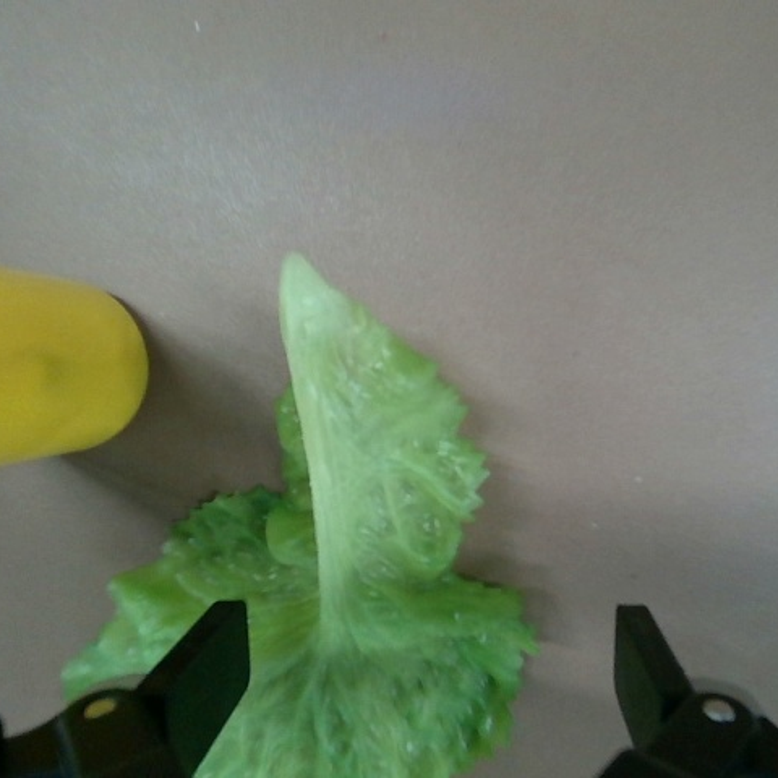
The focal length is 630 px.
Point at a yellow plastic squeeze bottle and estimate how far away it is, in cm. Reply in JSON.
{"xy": [51, 357], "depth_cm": 13.2}
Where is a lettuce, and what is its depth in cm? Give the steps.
Position in the image: (386, 657)
Edge pixels: (216, 498), (521, 663)
Size in the image = sqrt((521 - 216)^2 + (663 - 498)^2) = 347 px
Real size: about 9.7 cm
Distance from the camera = focal length * real size / size in the image = 630 * 9.7 / 347 = 17.6 cm
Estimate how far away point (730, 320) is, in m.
0.177
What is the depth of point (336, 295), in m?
0.134
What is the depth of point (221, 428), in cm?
17.8
